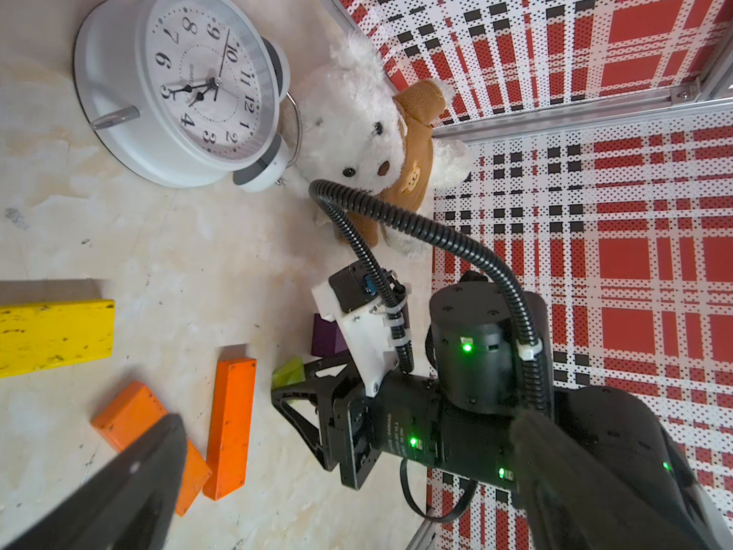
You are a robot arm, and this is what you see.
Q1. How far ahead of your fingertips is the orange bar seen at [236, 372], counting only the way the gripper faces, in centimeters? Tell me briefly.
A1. 13.5 cm ahead.

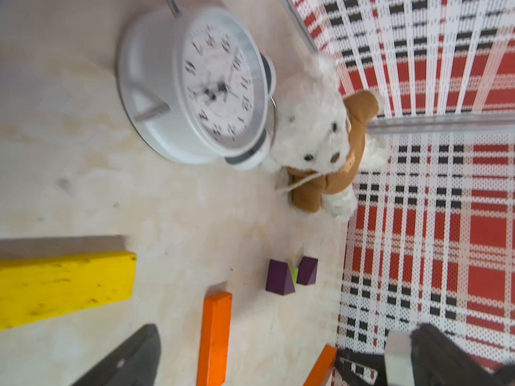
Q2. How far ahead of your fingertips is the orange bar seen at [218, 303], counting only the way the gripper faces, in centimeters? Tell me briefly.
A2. 12.5 cm ahead.

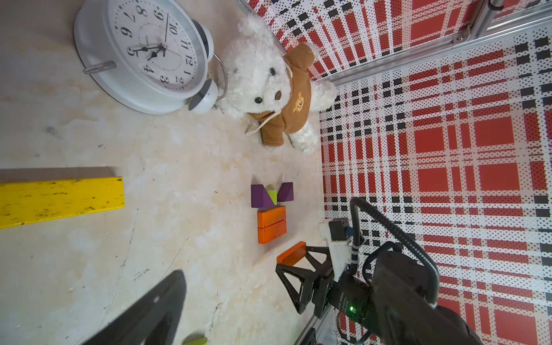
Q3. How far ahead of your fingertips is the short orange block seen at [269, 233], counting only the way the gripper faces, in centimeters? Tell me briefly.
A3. 23.6 cm ahead.

